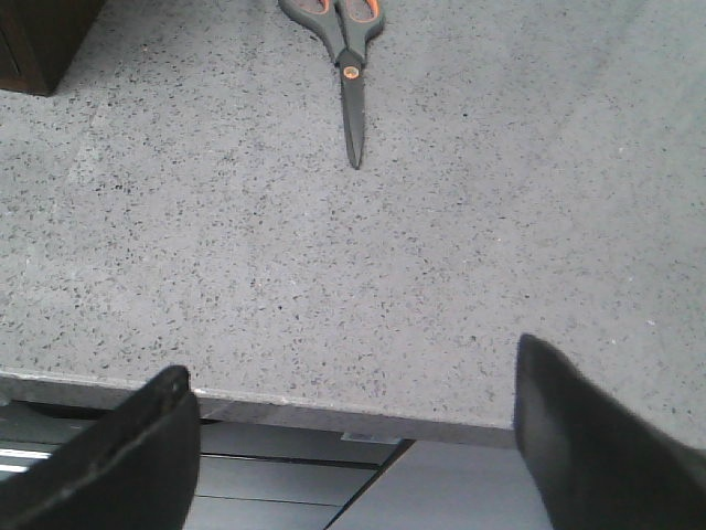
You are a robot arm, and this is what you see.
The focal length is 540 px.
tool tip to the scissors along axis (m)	0.332
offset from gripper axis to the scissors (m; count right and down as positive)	(-0.007, -0.080)
